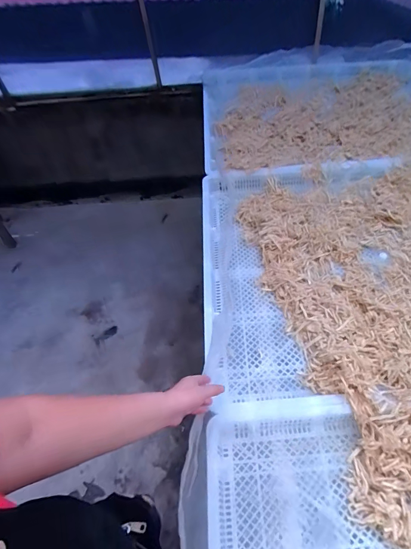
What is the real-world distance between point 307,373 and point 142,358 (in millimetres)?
972

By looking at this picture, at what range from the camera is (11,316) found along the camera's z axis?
167.8cm

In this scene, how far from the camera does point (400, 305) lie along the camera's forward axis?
790 mm

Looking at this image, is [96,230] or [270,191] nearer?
[270,191]

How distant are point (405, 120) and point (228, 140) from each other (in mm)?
697

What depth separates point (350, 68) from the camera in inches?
59.91

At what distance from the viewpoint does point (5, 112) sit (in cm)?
170.5

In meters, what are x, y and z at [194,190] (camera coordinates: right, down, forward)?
(-0.051, -0.475, 2.004)

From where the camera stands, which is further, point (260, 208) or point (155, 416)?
point (260, 208)

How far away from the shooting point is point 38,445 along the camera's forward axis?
36.3cm

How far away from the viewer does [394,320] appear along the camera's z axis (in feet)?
2.49

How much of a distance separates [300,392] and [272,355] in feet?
0.36

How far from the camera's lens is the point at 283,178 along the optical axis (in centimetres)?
111.8

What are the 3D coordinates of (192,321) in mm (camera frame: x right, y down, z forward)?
(-51, 218, 1554)

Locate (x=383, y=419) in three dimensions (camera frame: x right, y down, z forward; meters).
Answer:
(0.345, 0.280, 0.605)

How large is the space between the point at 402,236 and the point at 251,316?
512 millimetres

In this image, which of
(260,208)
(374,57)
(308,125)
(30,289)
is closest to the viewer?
(260,208)

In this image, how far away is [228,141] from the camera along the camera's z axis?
4.313 feet

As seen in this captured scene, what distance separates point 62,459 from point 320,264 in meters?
0.76

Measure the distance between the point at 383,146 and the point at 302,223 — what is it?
508 mm

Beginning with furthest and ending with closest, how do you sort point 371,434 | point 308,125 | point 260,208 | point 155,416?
point 308,125 > point 260,208 > point 371,434 > point 155,416

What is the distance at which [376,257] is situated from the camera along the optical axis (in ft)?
2.96

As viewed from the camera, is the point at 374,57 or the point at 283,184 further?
the point at 374,57
